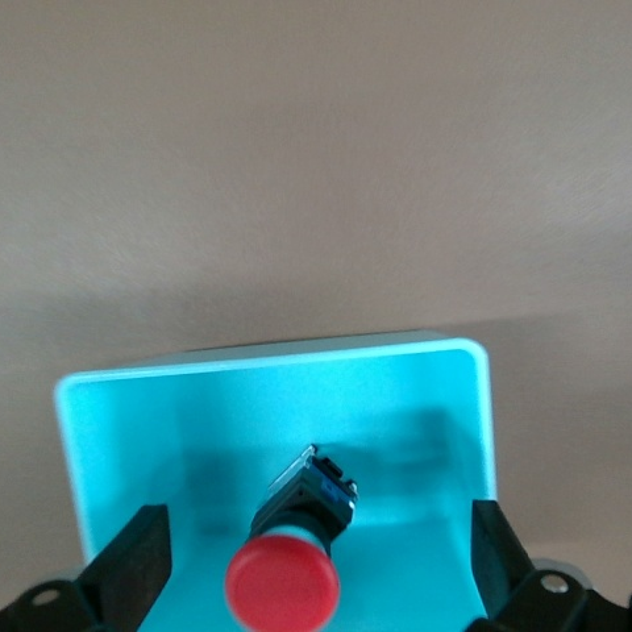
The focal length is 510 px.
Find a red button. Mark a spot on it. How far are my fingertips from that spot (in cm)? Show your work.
Where the fingertips would meet: at (323, 514), depth ≈ 16.4 cm
Red button: at (282, 582), depth ≈ 16.6 cm
Ahead = object depth − fingertip depth = 16.6 − 16.4 = 0.2 cm
Right of the fingertips ≈ -1.4 cm
Down from the fingertips ≈ 2.3 cm
Total distance = √(ahead² + right² + down²) = √(0.2² + (-1.4)² + 2.3²) = 2.7 cm
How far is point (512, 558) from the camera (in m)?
0.116
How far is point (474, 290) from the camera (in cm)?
23.0
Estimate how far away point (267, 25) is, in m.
0.218
